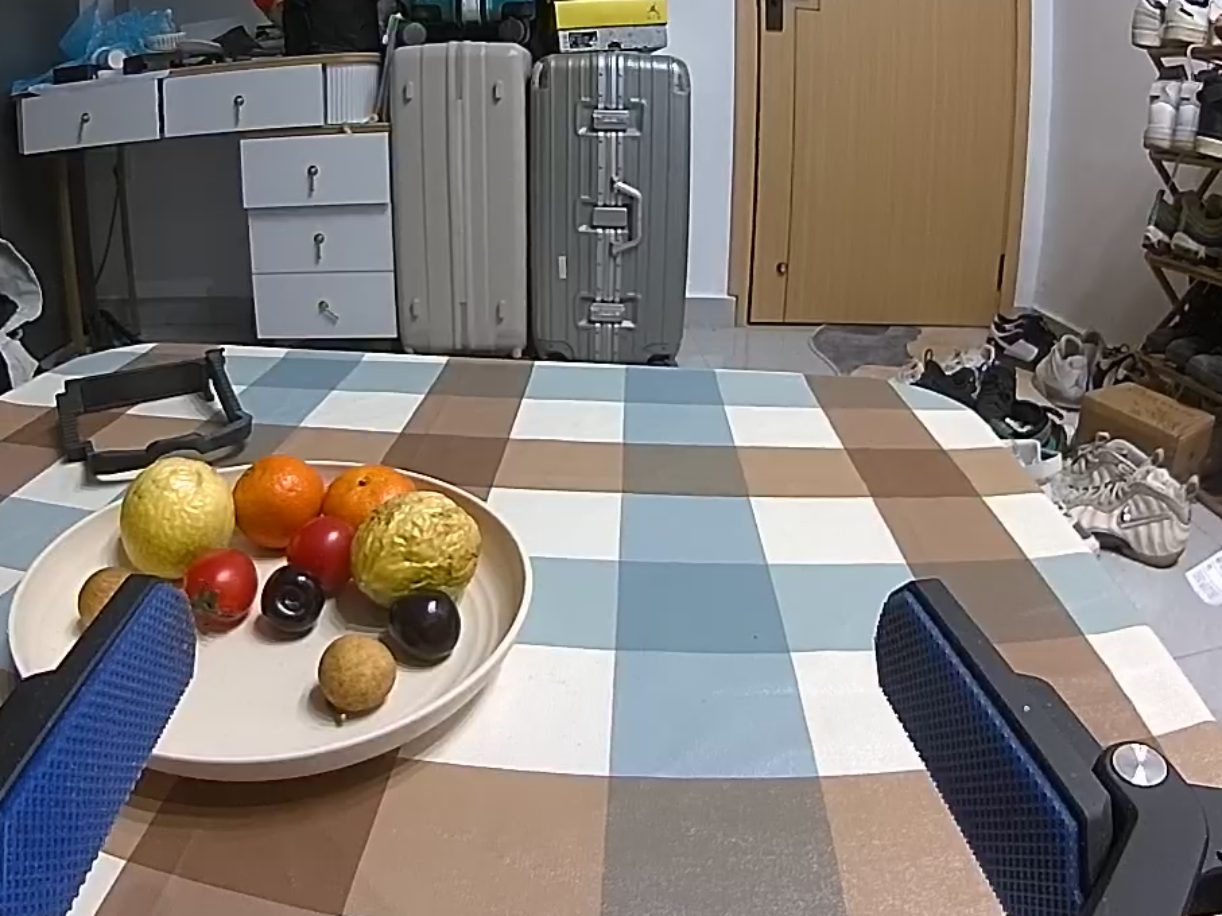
The wrinkled yellow-green fruit @ column 415, row 546, as compared with the yellow citrus, is found further to the right in the image.
The vertical direction in the picture that takes the wrinkled yellow-green fruit @ column 415, row 546 to the cream plate @ column 227, row 722 is down.
Which way the wrinkled yellow-green fruit @ column 415, row 546 moves to reach the cream plate @ column 227, row 722, left or right in the image: left.
